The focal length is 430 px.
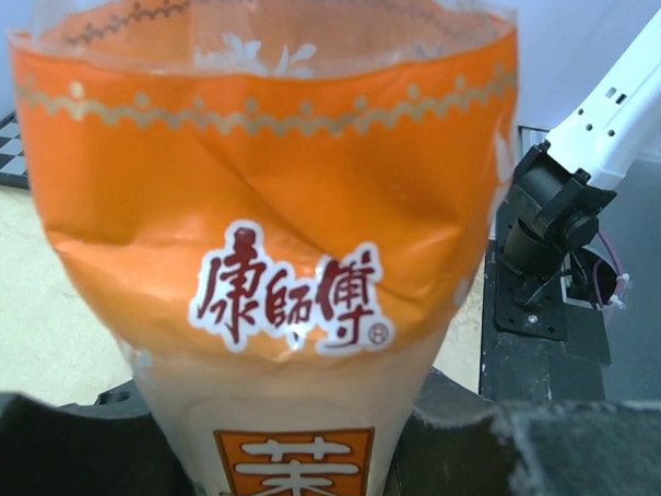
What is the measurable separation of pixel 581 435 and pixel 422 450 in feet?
0.092

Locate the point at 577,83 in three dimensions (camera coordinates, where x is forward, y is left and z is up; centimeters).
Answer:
(61.7, -36.2, 24.1)

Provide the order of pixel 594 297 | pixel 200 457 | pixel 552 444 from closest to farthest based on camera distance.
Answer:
pixel 552 444, pixel 200 457, pixel 594 297

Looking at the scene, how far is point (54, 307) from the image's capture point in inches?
17.87

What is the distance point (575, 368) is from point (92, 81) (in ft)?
1.548

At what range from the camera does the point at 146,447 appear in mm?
56

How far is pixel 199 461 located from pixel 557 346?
0.446 meters

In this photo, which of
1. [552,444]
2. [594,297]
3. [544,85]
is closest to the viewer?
[552,444]

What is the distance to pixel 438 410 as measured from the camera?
67 mm

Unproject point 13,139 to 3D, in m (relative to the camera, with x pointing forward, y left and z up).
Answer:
(0.621, 0.467, 0.160)

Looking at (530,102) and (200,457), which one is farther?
(530,102)

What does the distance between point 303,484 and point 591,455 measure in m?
0.045

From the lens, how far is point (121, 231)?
0.048 m

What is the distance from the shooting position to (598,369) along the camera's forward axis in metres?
0.411

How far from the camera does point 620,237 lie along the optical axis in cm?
53.3

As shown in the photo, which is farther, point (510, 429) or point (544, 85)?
point (544, 85)

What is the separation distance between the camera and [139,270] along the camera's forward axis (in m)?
0.047

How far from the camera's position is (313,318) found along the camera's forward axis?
0.047 m

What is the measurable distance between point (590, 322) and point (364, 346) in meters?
0.485

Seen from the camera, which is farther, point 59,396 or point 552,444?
point 59,396

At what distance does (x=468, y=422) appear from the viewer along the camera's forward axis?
0.135 feet

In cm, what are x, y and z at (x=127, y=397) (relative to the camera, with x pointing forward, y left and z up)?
(7.4, 3.6, -2.6)

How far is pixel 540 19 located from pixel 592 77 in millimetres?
118
